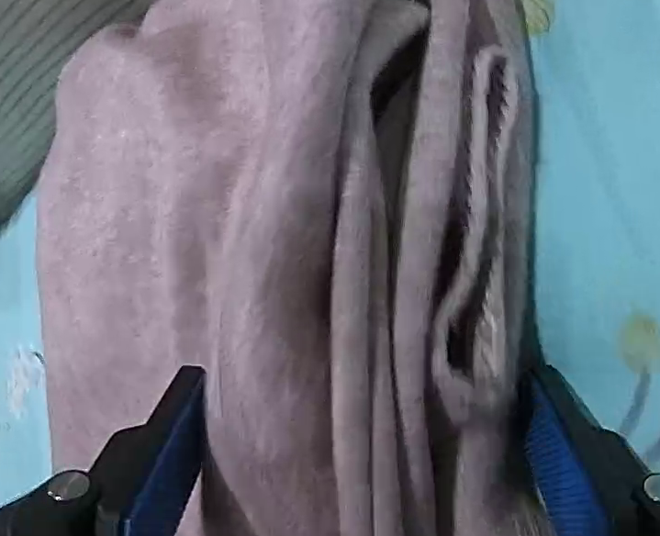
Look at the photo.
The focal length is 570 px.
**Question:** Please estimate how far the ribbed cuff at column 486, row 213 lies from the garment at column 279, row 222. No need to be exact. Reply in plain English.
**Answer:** Straight-line distance, the ribbed cuff at column 486, row 213 to the garment at column 279, row 222: 4cm.

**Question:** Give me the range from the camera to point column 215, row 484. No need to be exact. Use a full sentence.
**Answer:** From the lens, point column 215, row 484 is about 10cm away.

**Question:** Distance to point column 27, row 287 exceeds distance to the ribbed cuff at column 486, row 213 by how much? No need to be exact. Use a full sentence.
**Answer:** The depth of point column 27, row 287 exceeds that of the ribbed cuff at column 486, row 213 by 31cm.

